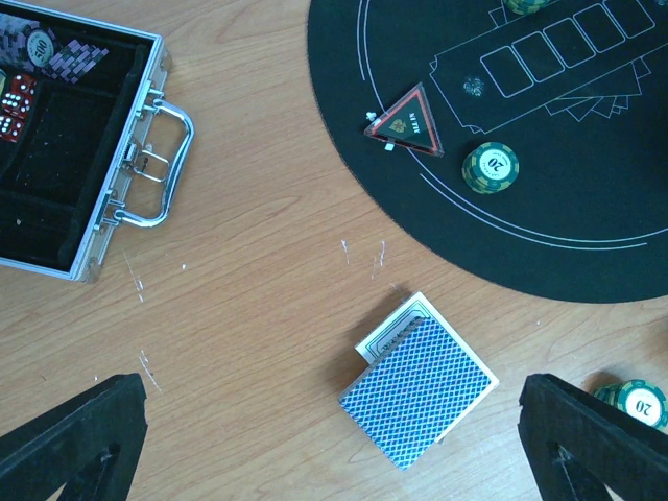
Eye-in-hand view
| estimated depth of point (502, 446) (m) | 0.308 |
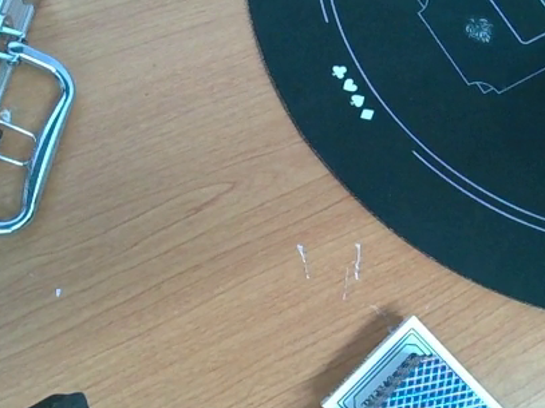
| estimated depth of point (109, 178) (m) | 0.302 |
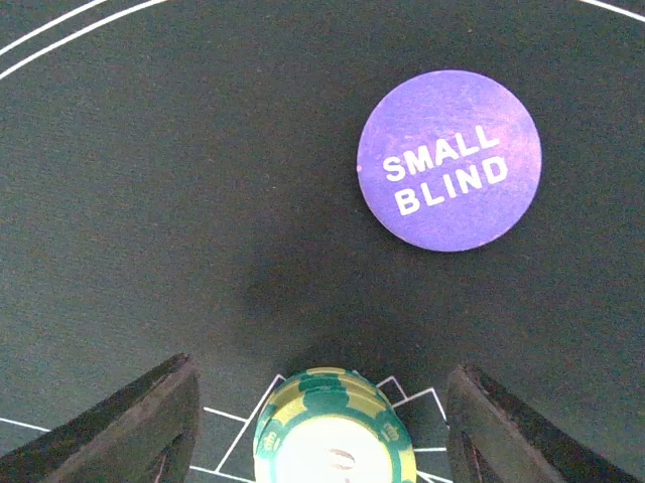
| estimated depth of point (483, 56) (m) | 0.103 |
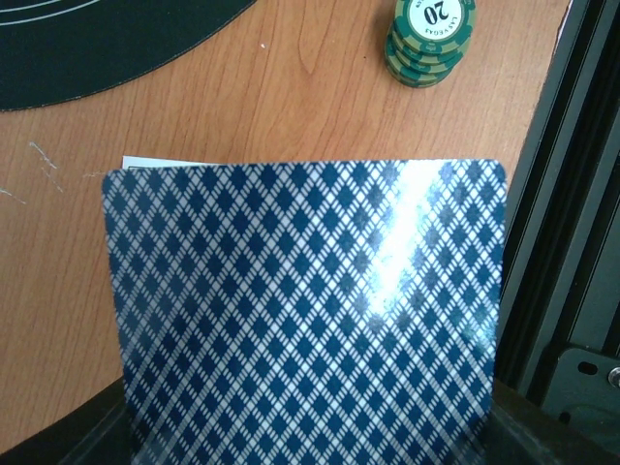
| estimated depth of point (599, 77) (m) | 0.217 |
